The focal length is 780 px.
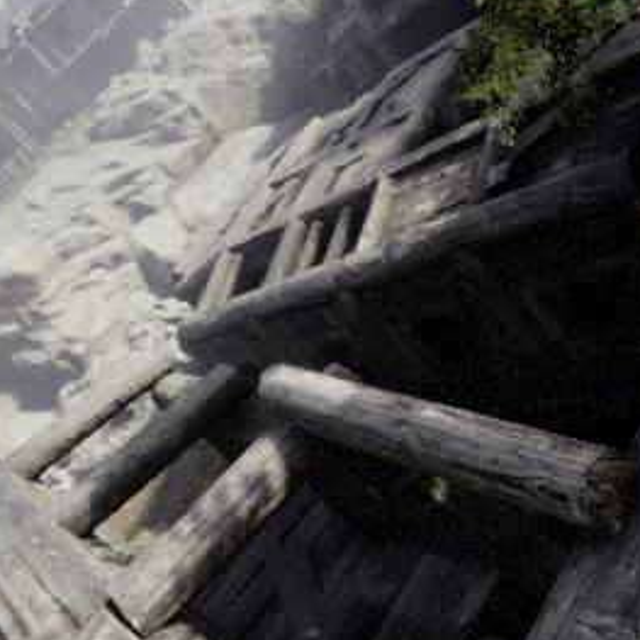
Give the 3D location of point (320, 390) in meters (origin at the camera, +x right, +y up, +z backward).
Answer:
(-0.04, -0.46, -5.35)

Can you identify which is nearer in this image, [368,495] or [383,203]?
[368,495]

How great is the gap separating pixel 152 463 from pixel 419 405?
3427mm

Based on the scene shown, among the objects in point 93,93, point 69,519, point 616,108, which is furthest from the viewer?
point 93,93

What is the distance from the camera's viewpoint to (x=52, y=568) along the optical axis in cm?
601

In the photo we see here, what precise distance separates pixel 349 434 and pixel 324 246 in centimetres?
960

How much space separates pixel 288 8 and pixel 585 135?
93.3 ft

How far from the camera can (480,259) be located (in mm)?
10074

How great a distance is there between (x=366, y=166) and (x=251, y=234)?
8.98ft

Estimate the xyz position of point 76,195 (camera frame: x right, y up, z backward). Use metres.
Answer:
(-8.48, 4.35, -25.80)

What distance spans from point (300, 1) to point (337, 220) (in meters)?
27.1

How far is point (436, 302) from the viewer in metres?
11.0

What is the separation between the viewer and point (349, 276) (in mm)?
11503

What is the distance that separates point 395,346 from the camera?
12.2 meters

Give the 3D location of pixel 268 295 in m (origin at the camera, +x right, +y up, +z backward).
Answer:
(-0.91, 0.43, -12.80)

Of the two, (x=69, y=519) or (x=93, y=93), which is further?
(x=93, y=93)

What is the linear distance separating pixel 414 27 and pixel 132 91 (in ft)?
34.3

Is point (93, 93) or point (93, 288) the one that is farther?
point (93, 93)

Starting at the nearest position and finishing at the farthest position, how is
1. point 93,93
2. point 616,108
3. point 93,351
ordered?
point 616,108, point 93,351, point 93,93

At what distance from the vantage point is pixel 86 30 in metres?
37.9

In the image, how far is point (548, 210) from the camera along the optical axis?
9164 mm

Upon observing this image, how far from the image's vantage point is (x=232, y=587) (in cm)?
970

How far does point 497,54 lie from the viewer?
751 cm
